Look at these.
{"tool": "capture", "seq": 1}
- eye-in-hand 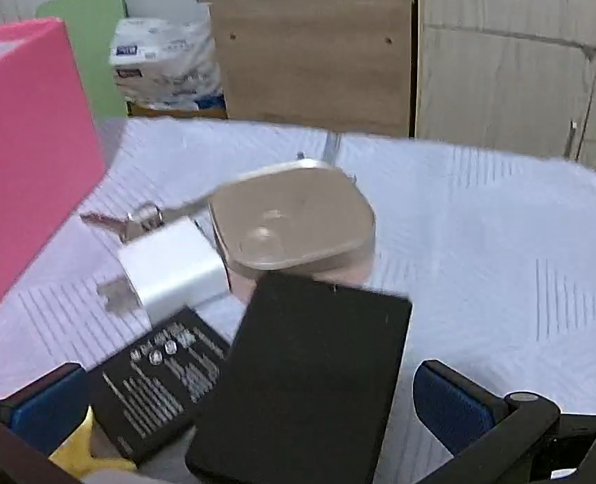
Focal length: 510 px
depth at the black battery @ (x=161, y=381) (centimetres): 19
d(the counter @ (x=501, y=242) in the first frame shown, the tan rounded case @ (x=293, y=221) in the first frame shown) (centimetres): 11
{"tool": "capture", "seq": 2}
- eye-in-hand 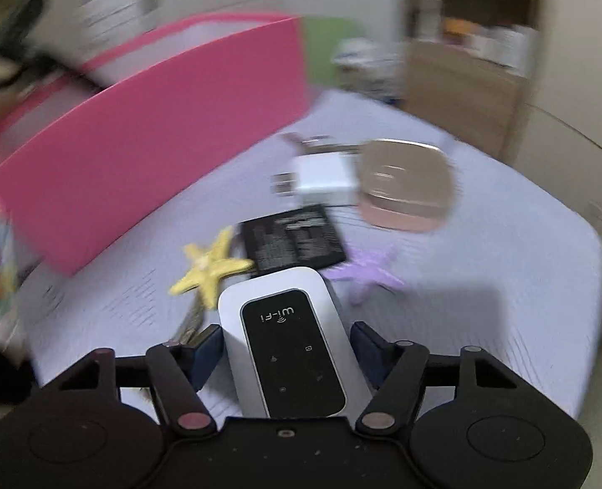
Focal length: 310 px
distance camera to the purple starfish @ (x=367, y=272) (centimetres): 18
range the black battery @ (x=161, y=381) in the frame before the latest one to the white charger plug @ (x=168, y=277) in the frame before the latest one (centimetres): 5
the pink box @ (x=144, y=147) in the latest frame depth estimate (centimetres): 20
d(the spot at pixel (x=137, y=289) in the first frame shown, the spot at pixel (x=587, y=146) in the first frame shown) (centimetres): 106
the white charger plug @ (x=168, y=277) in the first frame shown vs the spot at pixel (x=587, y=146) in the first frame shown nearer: white charger plug @ (x=168, y=277) in the first frame shown
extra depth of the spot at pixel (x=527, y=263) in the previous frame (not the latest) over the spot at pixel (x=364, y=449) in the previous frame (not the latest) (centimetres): 9
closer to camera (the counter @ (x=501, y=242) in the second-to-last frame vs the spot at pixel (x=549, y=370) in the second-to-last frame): spot at pixel (x=549, y=370) in the second-to-last frame
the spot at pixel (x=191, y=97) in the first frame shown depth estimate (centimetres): 135
